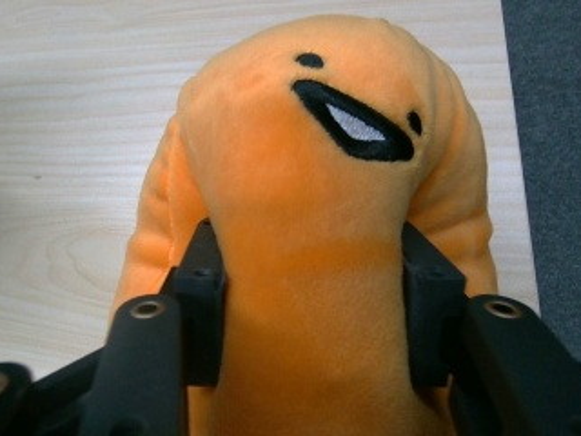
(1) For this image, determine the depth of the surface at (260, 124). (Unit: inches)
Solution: 2.8 in
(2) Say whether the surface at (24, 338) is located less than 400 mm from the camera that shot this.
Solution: yes
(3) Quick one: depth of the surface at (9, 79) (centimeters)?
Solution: 25.6 cm
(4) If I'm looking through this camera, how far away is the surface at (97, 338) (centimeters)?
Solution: 17.7 cm
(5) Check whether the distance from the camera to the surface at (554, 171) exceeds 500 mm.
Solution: yes
